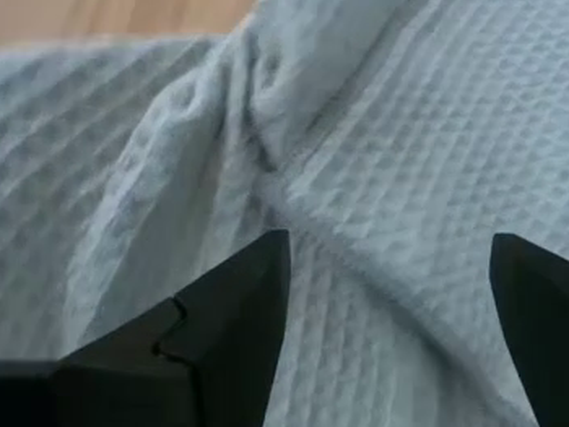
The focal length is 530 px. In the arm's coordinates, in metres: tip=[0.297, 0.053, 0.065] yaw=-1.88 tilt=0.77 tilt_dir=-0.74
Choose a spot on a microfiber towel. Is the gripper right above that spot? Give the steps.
Microfiber towel: at (395, 122)
Where the gripper would land: (305, 295)
Error right in the picture ≈ 0.031 m
Error up in the picture ≈ 0.063 m
Picture right, in the arm's axes = (cos(yaw), sin(yaw)) = (cos(-1.88), sin(-1.88)) = (-0.304, -0.953)
Picture up, in the arm's axes = (-sin(yaw), cos(yaw)) = (0.953, -0.304)
Move = error right × picture right + error up × picture up = 0.031 × (-0.304, -0.953) + 0.063 × (0.953, -0.304) = (0.051, -0.049) m
New position = tip + move = (0.297, 0.053) + (0.051, -0.049) = (0.348, 0.004) m
Length of the move = √(0.051² + (-0.049)²) = 0.071 m
Lined up (within 0.02 m)? 0.071 ≥ 0.02, so no
